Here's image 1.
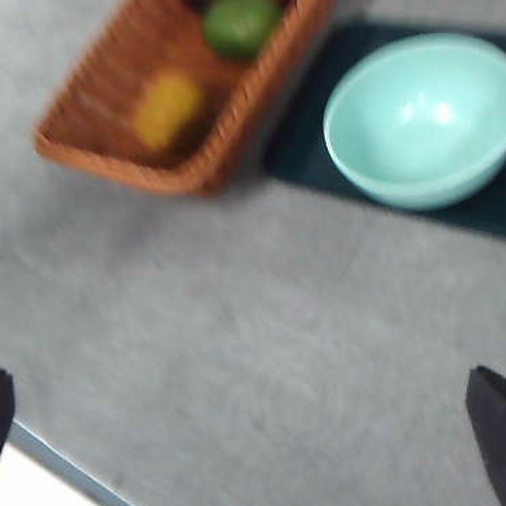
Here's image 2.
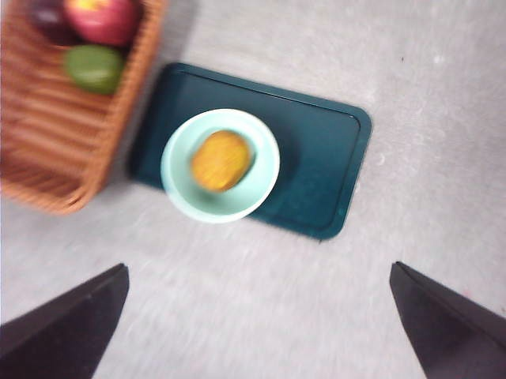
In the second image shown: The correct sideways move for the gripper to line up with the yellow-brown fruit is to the left.
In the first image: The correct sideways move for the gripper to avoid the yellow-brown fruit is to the right.
